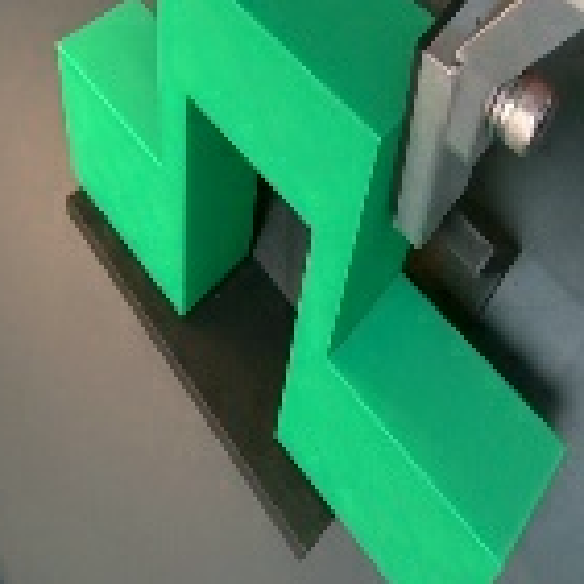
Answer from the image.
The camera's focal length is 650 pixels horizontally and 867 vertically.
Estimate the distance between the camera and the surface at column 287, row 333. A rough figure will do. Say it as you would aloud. Twenty-one centimetres.
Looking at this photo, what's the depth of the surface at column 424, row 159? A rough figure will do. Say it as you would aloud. Twelve centimetres.
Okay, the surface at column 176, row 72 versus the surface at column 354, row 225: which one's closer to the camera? The surface at column 354, row 225.
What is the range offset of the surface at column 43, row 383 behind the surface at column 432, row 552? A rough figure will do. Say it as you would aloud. Twelve centimetres.
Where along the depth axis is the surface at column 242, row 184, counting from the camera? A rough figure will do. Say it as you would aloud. Twenty centimetres.
